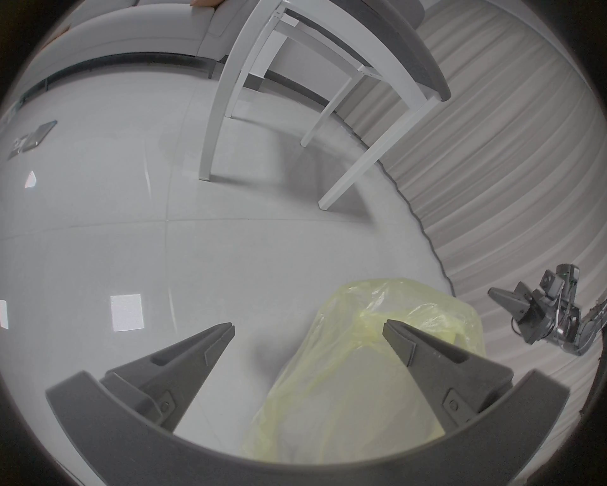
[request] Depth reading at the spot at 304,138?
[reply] The camera is 63.0 centimetres from the spot at 304,138.
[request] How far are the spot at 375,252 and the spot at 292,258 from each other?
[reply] I get 34.7 centimetres.
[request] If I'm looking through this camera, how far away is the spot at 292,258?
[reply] Roughly 34.7 centimetres from the viewpoint.
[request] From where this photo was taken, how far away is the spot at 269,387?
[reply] Looks like 20.4 centimetres.
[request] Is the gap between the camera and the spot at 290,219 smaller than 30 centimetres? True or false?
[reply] false
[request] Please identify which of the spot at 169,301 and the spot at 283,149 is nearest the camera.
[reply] The nearer one is the spot at 169,301.
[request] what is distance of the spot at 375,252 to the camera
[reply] Its depth is about 55.3 centimetres.
